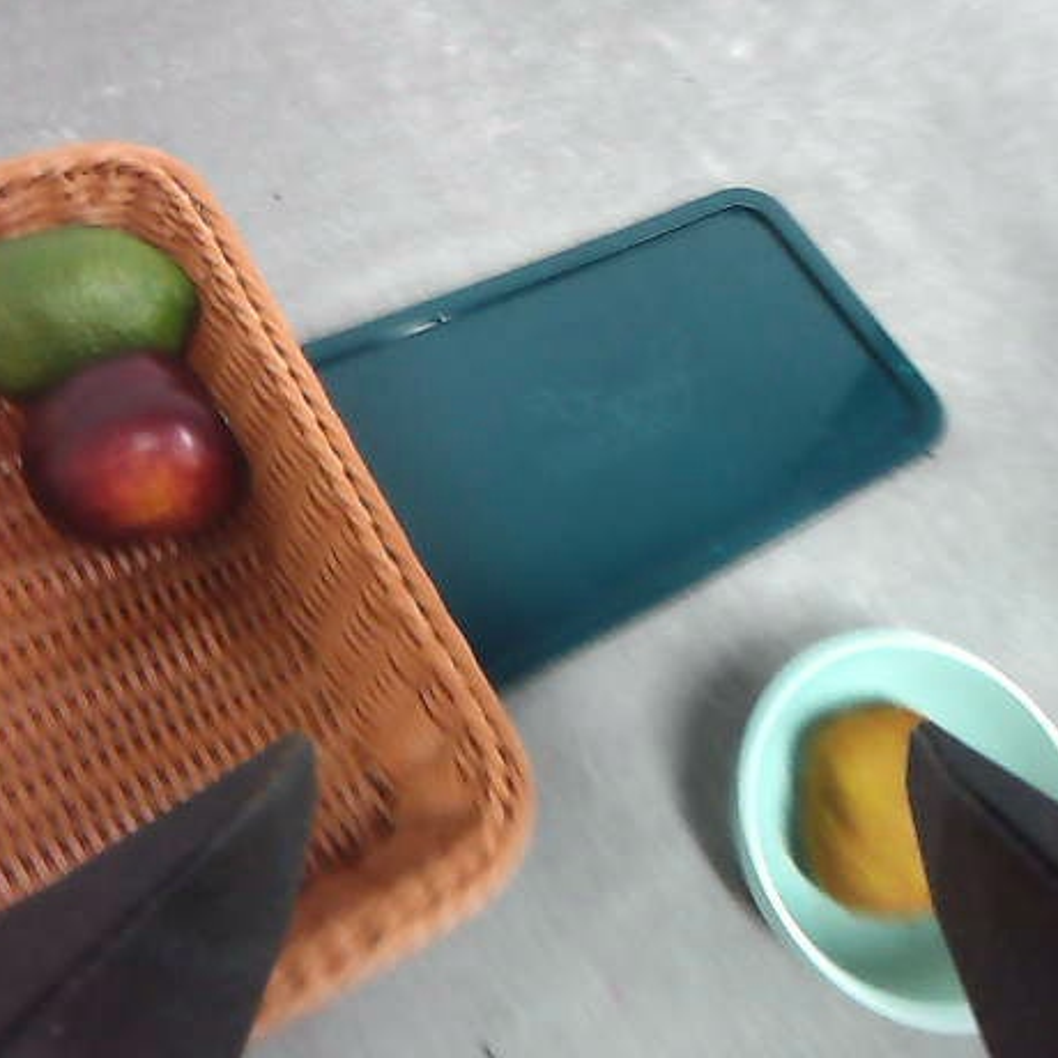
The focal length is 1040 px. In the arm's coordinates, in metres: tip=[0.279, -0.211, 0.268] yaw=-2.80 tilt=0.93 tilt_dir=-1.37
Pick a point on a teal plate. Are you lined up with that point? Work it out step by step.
Teal plate: pixel (622, 428)
Going straight down, the gripper lands at: (481, 1015)
Offset right in the picture: about 0.043 m
Offset up in the picture: about 0.218 m
Picture right, in the arm's axes = (cos(yaw), sin(yaw)) = (cos(-2.80), sin(-2.80)) = (-0.942, -0.335)
Picture up, in the arm's axes = (-sin(yaw), cos(yaw)) = (0.335, -0.942)
Move = offset right * picture right + offset up * picture up = 0.043 * (-0.942, -0.335) + 0.218 * (0.335, -0.942) = (0.033, -0.220) m
Goal = tip + move = (0.279, -0.211) + (0.033, -0.220) = (0.312, -0.431) m
Length of the move = sqrt(0.033^2 + (-0.220)^2) = 0.222 m
Lined up (within 0.02 m)? 0.222 >= 0.02, so no
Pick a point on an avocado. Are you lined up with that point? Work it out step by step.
Avocado: pixel (65, 307)
Going straight down, the gripper lands at: (481, 1015)
Offset right in the picture: about -0.152 m
Offset up in the picture: about 0.196 m
Picture right, in the arm's axes = (cos(yaw), sin(yaw)) = (cos(-2.80), sin(-2.80)) = (-0.942, -0.335)
Picture up, in the arm's axes = (-sin(yaw), cos(yaw)) = (0.335, -0.942)
Move = offset right * picture right + offset up * picture up = -0.152 * (-0.942, -0.335) + 0.196 * (0.335, -0.942) = (0.209, -0.134) m
Goal = tip + move = (0.279, -0.211) + (0.209, -0.134) = (0.488, -0.345) m
Length of the move = sqrt(0.209^2 + (-0.134)^2) = 0.248 m
Lined up (within 0.02 m)? 0.248 >= 0.02, so no
